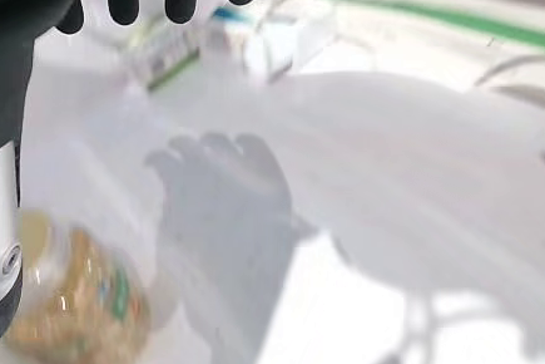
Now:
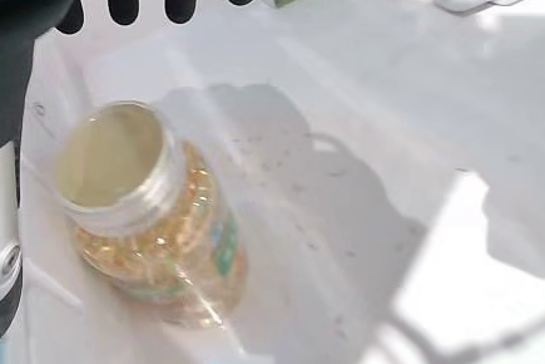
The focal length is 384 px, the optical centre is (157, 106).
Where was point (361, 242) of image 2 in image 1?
[229, 269]
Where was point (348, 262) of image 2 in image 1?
[222, 287]
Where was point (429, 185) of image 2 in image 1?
[267, 212]
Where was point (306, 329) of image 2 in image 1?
[199, 351]
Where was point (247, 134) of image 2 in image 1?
[139, 203]
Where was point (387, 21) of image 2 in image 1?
[228, 92]
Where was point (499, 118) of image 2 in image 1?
[304, 151]
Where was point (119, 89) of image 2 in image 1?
[29, 188]
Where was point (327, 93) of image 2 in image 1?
[193, 156]
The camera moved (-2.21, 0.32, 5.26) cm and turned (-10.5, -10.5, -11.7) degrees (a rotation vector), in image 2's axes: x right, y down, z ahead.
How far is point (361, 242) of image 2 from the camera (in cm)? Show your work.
Same point in image 1: (229, 269)
Lens distortion: small
Corrected for the turn = (229, 269) rotated by (10.5, 10.5, 11.7) degrees = (270, 214)
Shift in x = 270 - 361 = -91 px
Pixels from centre = 270 - 157 = 113 px
Depth = (focal length * move right - pixels from centre * move ahead) / shift = (384 * (-2.21) - 113 * 5.26) / (-91) = (-848.64 - 594.38) / (-91) = -1443.02 / (-91) = 15.9 cm
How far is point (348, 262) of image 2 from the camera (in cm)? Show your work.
Same point in image 1: (222, 287)
Lens distortion: small
Corrected for the turn = (222, 287) rotated by (10.5, 10.5, 11.7) degrees = (259, 228)
Shift in x = 259 - 348 = -89 px
Pixels from centre = 259 - 157 = 102 px
Depth = (focal length * move right - pixels from centre * move ahead) / shift = (384 * (-2.21) - 102 * 5.26) / (-89) = (-848.64 - 536.52) / (-89) = -1385.16 / (-89) = 15.6 cm
